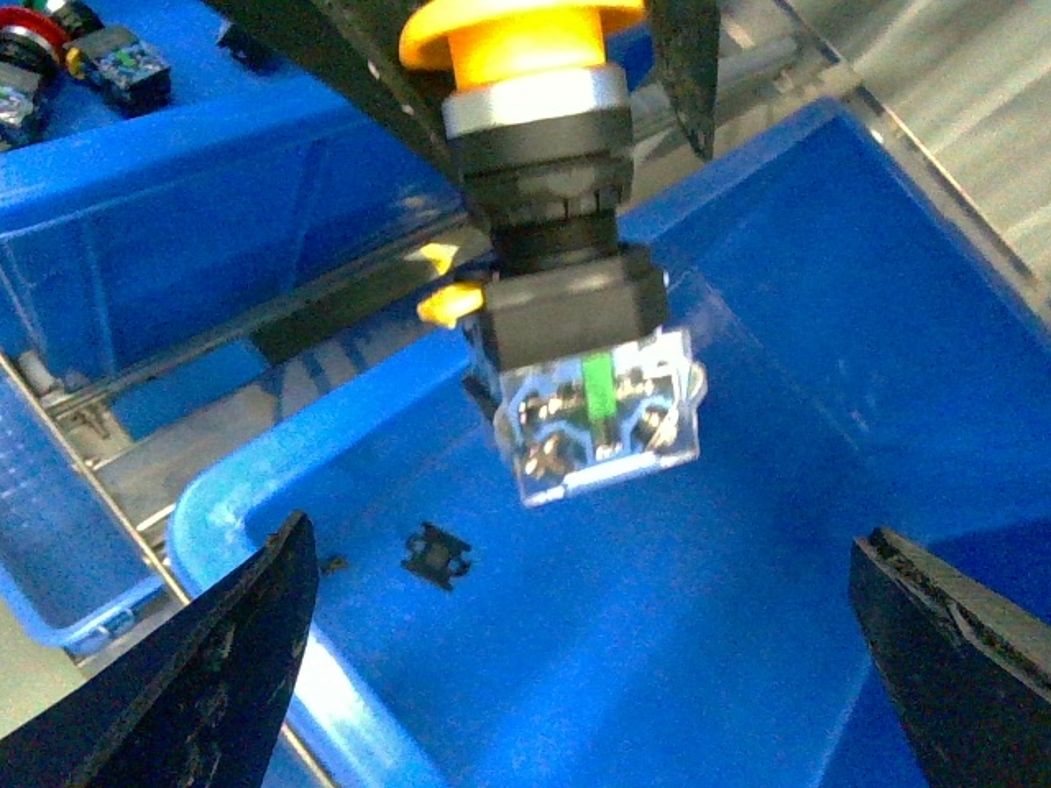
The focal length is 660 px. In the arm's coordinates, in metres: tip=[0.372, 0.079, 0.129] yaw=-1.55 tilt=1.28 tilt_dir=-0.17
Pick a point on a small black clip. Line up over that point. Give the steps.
Small black clip: at (436, 557)
Where the gripper would land: (338, 697)
Offset right in the image ~ 0.084 m
Offset up in the image ~ 0.117 m
Image right, in the arm's axes = (cos(yaw), sin(yaw)) = (cos(-1.55), sin(-1.55)) = (0.021, -1.000)
Image up, in the arm's axes = (-sin(yaw), cos(yaw)) = (1.000, 0.021)
Move = offset right * image right + offset up * image up = 0.084 * (0.021, -1.000) + 0.117 * (1.000, 0.021) = (0.119, -0.082) m
Goal = tip + move = (0.372, 0.079) + (0.119, -0.082) = (0.491, -0.003) m
Length of the move = sqrt(0.119**2 + (-0.082)**2) = 0.145 m
Already lined up (within 0.02 m)? 0.145 >= 0.02, so no
